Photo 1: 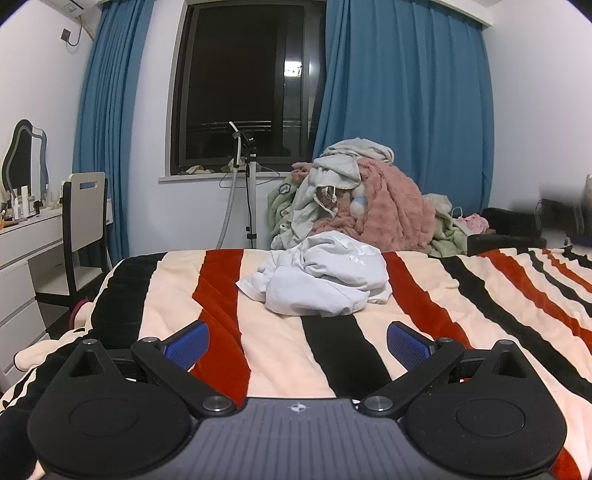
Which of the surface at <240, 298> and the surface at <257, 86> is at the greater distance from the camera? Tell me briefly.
Probably the surface at <257, 86>.

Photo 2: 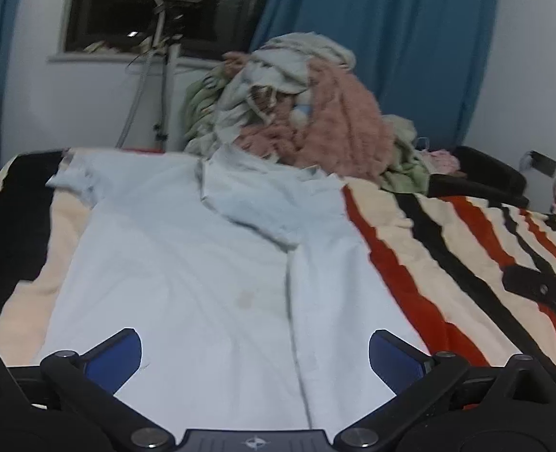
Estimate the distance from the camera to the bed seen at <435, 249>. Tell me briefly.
I'd say 0.68 m.

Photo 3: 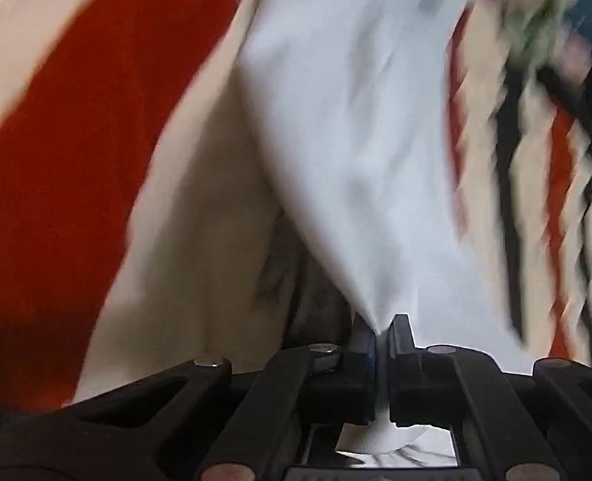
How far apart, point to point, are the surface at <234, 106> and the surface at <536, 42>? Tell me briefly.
Roughly 1.42 m.

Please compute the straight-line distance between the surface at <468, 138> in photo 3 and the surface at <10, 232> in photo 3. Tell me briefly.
Around 0.58 m, point to point.

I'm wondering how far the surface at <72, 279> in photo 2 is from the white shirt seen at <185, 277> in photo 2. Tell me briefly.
The distance is about 0.12 m.

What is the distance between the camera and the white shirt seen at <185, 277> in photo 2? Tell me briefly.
Maybe 0.38 m.

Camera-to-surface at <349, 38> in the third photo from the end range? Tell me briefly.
It's roughly 1.39 m from the lens.

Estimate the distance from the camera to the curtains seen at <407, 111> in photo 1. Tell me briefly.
That's 1.58 m.

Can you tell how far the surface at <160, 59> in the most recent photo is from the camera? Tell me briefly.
It's about 0.28 m away.

